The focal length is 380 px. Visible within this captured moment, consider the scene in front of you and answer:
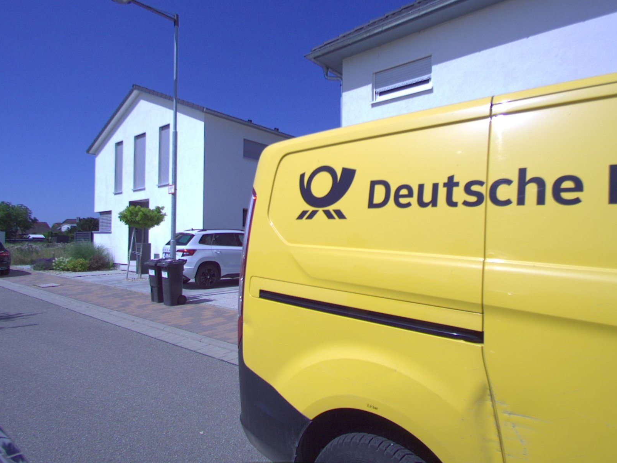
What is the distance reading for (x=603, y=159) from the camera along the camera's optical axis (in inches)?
45.6

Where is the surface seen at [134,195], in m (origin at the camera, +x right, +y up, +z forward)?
(-7.46, 1.50, 16.04)

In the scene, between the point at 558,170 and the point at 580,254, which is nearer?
the point at 580,254

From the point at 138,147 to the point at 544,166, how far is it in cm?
1734

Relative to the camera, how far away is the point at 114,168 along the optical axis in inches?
680

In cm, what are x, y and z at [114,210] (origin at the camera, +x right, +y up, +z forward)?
(-890, 95, 1715)

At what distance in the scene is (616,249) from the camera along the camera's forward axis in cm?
109

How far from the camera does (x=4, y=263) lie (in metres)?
13.4

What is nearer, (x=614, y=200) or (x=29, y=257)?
(x=614, y=200)

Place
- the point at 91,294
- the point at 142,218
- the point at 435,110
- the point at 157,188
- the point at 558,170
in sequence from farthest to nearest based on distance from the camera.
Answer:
the point at 157,188
the point at 142,218
the point at 91,294
the point at 435,110
the point at 558,170

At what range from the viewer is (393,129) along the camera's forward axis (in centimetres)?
212

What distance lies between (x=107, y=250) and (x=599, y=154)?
1905 centimetres

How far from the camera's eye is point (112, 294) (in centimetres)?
943

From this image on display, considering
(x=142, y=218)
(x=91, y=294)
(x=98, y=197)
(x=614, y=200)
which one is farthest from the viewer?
(x=98, y=197)

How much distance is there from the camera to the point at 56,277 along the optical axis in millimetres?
13215

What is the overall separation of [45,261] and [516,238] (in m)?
23.0

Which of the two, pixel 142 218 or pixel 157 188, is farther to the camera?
pixel 157 188

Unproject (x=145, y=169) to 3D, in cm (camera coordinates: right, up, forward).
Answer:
(-669, 246, 1542)

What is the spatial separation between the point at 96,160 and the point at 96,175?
2.46ft

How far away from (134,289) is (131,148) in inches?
323

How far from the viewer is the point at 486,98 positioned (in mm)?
1337

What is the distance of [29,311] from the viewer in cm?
739

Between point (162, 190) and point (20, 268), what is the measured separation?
331 inches
